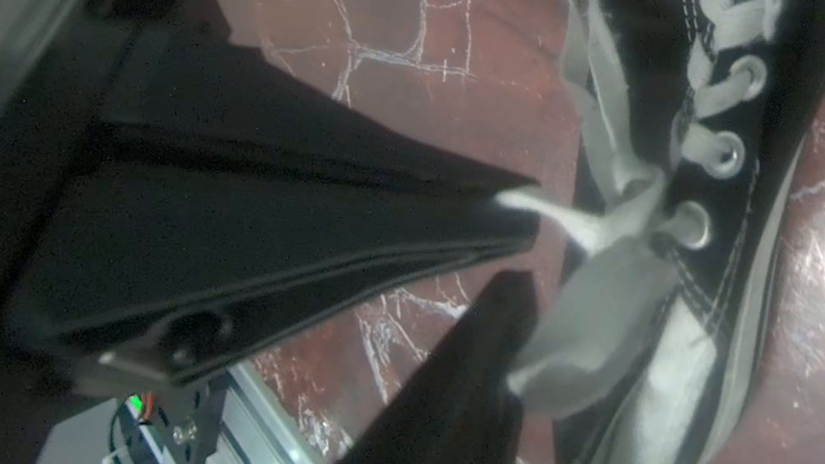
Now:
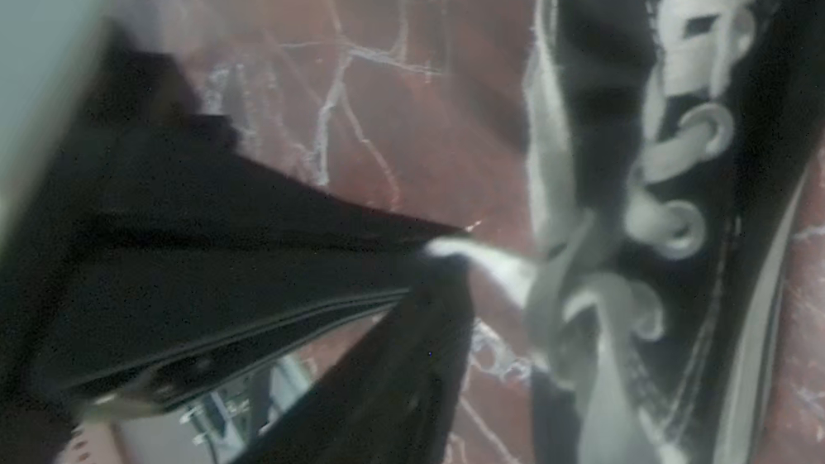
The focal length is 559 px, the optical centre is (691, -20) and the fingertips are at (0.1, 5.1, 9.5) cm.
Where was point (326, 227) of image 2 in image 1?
[378, 162]
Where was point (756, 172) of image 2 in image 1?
[775, 123]
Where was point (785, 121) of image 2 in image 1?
[801, 79]
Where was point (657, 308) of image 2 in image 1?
[705, 221]
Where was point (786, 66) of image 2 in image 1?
[803, 34]
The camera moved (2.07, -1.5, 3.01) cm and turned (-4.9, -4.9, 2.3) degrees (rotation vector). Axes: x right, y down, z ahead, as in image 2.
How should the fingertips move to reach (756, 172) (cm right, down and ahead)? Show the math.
In image 1: (775, 123)
Lens distortion: small
With the camera's turn undone = (775, 123) rotated by (4.9, 4.9, -2.3) degrees = (827, 71)
Shift in y = 71 - 172 = -101 px
Pixels from centre = 71 - (-20) = 91 px
Depth = (focal length * move down - pixels from centre * move ahead) / shift = (559 * (-1.5) - 91 * 3.01) / (-101) = (-838.5 - 273.91) / (-101) = -1112.41 / (-101) = 11.0 cm
Right of the camera ~ 1.3 cm
Down from the camera ~ 3.5 cm
From the fingertips = (right, down, depth) - fingertips = (1.3, 3.5, 11.0) - (0.1, 5.1, 9.5) = (1.2, -1.6, 1.5) cm
Between the fingers? no
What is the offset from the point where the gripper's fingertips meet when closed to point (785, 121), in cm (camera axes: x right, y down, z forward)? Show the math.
In image 1: (801, 79)
Lens distortion: small
With the camera's turn undone = (801, 79) rotated by (4.9, 4.9, -2.3) degrees = (853, 26)
Shift in y = 26 - 121 = -95 px
Pixels from centre = 26 - (-20) = 46 px
Depth = (focal length * move down - pixels from centre * move ahead) / shift = (559 * (-1.5) - 46 * 3.01) / (-95) = (-838.5 - 138.46) / (-95) = -976.96 / (-95) = 10.3 cm
Right of the camera ~ 1.7 cm
Down from the camera ~ 2.4 cm
From the fingertips = (right, down, depth) - fingertips = (1.7, 2.4, 10.3) - (0.1, 5.1, 9.5) = (1.6, -2.7, 0.8) cm
Between the fingers? no
